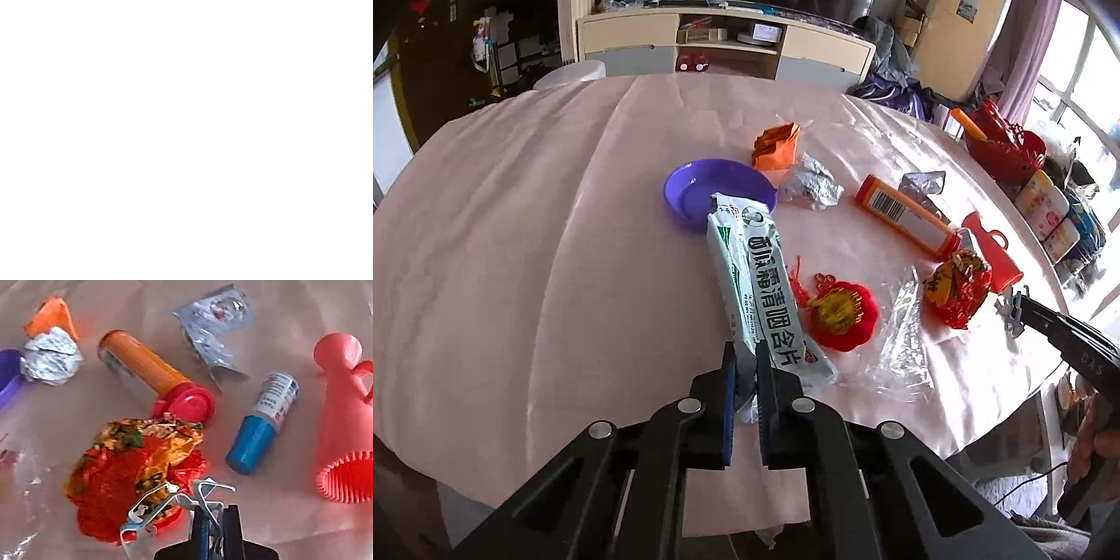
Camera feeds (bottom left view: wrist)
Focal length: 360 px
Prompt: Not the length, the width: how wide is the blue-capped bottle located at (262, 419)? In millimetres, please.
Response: 18 mm

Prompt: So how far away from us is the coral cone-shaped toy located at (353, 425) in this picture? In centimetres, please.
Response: 14.4 cm

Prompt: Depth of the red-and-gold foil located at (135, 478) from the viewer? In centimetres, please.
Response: 14.7 cm

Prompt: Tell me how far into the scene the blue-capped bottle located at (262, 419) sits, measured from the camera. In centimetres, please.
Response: 17.6 cm

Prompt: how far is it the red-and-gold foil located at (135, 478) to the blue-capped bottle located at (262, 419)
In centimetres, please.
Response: 6.8 cm

